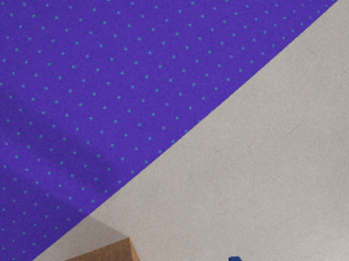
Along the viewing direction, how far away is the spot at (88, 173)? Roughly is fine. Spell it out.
sixteen centimetres
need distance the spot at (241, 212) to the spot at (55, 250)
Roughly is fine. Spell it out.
twelve centimetres
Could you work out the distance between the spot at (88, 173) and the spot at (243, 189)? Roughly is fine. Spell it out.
nine centimetres
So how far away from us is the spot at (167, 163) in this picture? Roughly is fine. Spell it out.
seventeen centimetres
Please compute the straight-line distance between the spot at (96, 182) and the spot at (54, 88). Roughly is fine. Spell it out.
six centimetres
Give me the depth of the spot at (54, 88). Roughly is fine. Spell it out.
sixteen centimetres
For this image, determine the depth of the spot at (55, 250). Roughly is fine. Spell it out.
seventeen centimetres
